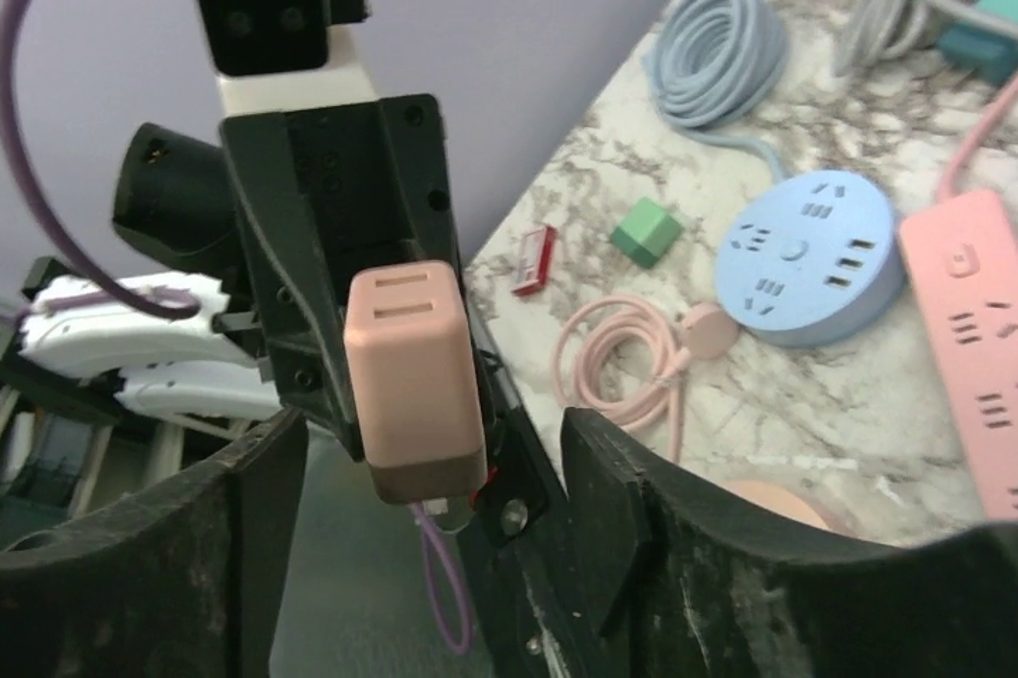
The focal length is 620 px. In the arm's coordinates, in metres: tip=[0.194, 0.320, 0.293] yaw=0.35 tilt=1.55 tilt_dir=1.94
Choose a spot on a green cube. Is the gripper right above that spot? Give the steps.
Green cube: at (648, 229)
Spot straight below the gripper: (892, 609)
Error right in the picture: about -0.050 m
Error up in the picture: about 0.293 m
Picture right, in the arm's axes = (cos(yaw), sin(yaw)) = (cos(0.35), sin(0.35)) = (0.939, 0.343)
Picture up, in the arm's axes = (-sin(yaw), cos(yaw)) = (-0.343, 0.939)
Move = error right * picture right + error up * picture up = -0.050 * (0.939, 0.343) + 0.293 * (-0.343, 0.939) = (-0.147, 0.258) m
Target = tip + move = (0.194, 0.320) + (-0.147, 0.258) = (0.047, 0.578) m
Distance to move = sqrt((-0.147)^2 + 0.258^2) = 0.297 m
Lined up (within 0.02 m)? 0.297 >= 0.02, so no
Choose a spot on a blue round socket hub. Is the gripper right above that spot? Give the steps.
Blue round socket hub: at (806, 267)
Spot straight below the gripper: (892, 609)
Error right in the picture: about 0.040 m, after correcting for the viewing angle (in raw pixels, the point is left of the landing spot)
Error up in the picture: about 0.179 m
Picture right, in the arm's axes = (cos(yaw), sin(yaw)) = (cos(0.35), sin(0.35)) = (0.939, 0.343)
Picture up, in the arm's axes = (-sin(yaw), cos(yaw)) = (-0.343, 0.939)
Move = error right * picture right + error up * picture up = 0.040 * (0.939, 0.343) + 0.179 * (-0.343, 0.939) = (-0.024, 0.182) m
Target = tip + move = (0.194, 0.320) + (-0.024, 0.182) = (0.170, 0.502) m
Distance to move = sqrt((-0.024)^2 + 0.182^2) = 0.184 m
Lined up (within 0.02 m)? 0.184 >= 0.02, so no
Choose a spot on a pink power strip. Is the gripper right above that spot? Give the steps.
Pink power strip: at (986, 311)
Spot straight below the gripper: (892, 609)
Error right in the picture: about 0.099 m
Error up in the picture: about 0.107 m
Picture right, in the arm's axes = (cos(yaw), sin(yaw)) = (cos(0.35), sin(0.35)) = (0.939, 0.343)
Picture up, in the arm's axes = (-sin(yaw), cos(yaw)) = (-0.343, 0.939)
Move = error right * picture right + error up * picture up = 0.099 * (0.939, 0.343) + 0.107 * (-0.343, 0.939) = (0.056, 0.134) m
Target = tip + move = (0.194, 0.320) + (0.056, 0.134) = (0.250, 0.454) m
Distance to move = sqrt(0.056^2 + 0.134^2) = 0.145 m
Lined up (within 0.02 m)? 0.145 >= 0.02, so no
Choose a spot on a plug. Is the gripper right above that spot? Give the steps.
Plug: at (986, 52)
Spot straight below the gripper: (892, 609)
Error right in the picture: about 0.165 m
Error up in the picture: about 0.247 m
Picture right, in the arm's axes = (cos(yaw), sin(yaw)) = (cos(0.35), sin(0.35)) = (0.939, 0.343)
Picture up, in the arm's axes = (-sin(yaw), cos(yaw)) = (-0.343, 0.939)
Move = error right * picture right + error up * picture up = 0.165 * (0.939, 0.343) + 0.247 * (-0.343, 0.939) = (0.070, 0.289) m
Target = tip + move = (0.194, 0.320) + (0.070, 0.289) = (0.264, 0.609) m
Distance to move = sqrt(0.070^2 + 0.289^2) = 0.297 m
Lined up (within 0.02 m)? 0.297 >= 0.02, so no
